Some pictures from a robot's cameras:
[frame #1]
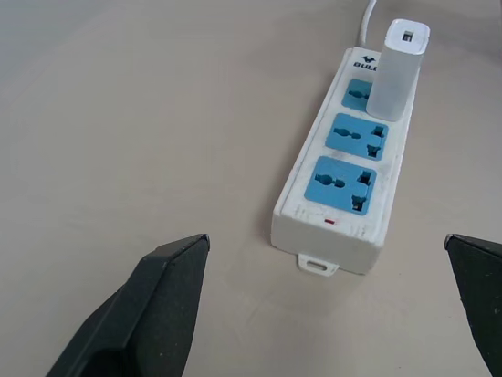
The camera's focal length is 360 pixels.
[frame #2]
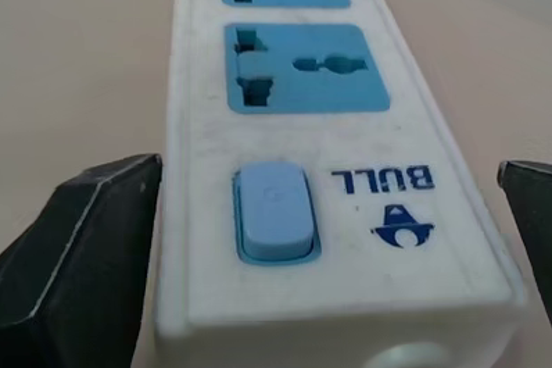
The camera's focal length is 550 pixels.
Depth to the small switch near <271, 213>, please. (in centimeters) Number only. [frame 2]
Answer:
8.8
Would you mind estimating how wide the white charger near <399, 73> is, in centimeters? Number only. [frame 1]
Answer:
2.3
